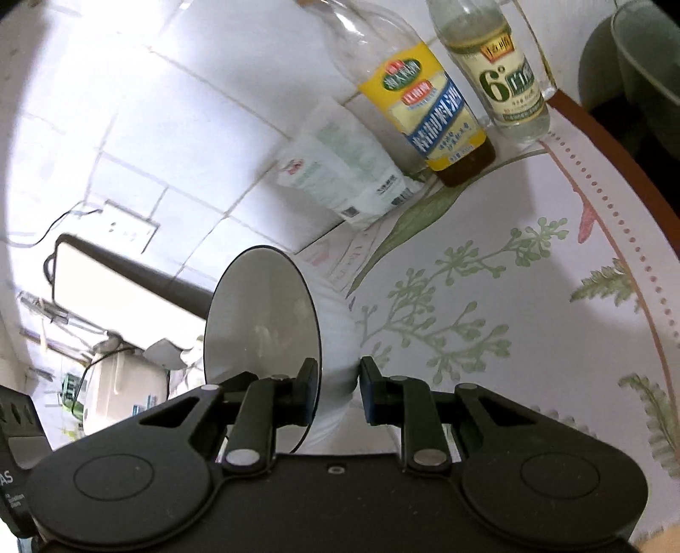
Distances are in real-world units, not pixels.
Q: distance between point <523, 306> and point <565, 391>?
about 8.1 cm
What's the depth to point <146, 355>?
about 68.8 cm
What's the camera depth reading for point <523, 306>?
about 23.4 cm
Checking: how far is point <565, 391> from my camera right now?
about 18.6 cm
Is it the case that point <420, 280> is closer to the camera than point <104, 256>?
yep
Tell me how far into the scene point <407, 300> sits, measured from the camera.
about 32.1 cm
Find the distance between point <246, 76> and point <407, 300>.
about 28.8 cm
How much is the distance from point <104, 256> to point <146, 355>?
about 34.5 cm
